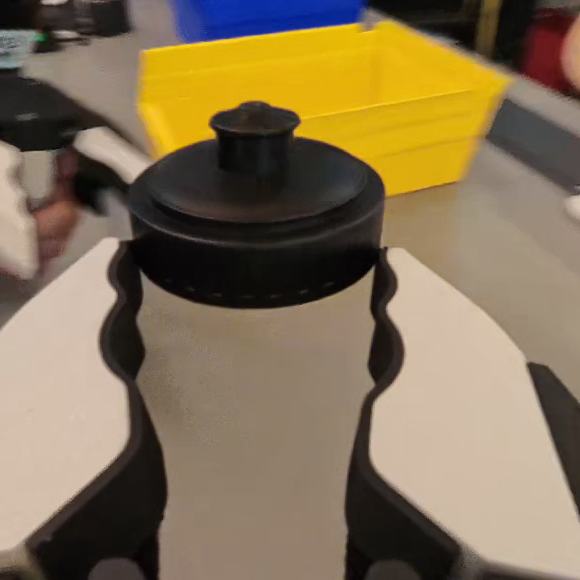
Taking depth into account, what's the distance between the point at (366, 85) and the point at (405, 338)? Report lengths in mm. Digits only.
612

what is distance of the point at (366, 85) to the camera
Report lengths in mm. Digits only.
647

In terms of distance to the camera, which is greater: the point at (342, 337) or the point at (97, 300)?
point at (342, 337)

